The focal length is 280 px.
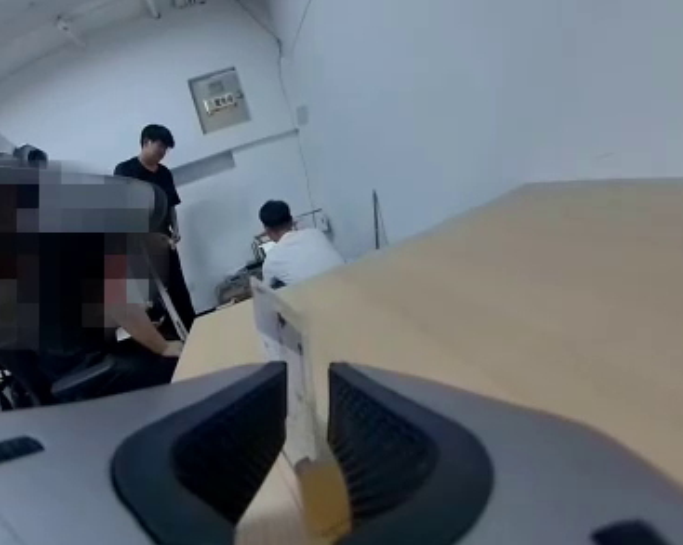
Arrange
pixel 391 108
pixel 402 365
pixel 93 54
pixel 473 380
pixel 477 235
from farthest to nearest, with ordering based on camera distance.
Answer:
pixel 93 54 → pixel 391 108 → pixel 477 235 → pixel 402 365 → pixel 473 380

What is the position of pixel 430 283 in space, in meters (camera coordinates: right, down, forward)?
(0.127, 0.017, 0.401)

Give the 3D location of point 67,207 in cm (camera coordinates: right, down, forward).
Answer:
(-12.6, -2.6, 9.2)

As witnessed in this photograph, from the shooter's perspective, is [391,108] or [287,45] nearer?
[391,108]

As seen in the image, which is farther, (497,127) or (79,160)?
(79,160)

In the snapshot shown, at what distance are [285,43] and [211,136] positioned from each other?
99.8cm

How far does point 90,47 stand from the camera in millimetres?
1369

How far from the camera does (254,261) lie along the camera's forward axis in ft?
8.010

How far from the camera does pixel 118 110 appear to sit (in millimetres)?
1657

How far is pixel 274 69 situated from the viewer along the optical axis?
199.8cm

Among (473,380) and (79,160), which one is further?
(79,160)

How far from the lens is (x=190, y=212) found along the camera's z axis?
7.100 feet

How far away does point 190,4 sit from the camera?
1553 mm

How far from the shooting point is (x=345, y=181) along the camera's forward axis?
1972 millimetres

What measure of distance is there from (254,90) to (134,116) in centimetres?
106.4

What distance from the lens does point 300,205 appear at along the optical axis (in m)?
2.444

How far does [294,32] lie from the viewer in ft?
5.117

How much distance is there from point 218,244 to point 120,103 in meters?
1.542

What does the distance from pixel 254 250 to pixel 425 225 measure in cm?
154.1

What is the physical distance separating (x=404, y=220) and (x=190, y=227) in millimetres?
1796

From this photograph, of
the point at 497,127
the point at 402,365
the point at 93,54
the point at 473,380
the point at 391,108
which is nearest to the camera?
the point at 473,380

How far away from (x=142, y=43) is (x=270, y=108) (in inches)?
52.38

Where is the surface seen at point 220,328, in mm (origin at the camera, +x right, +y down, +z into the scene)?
(-205, 101, 457)
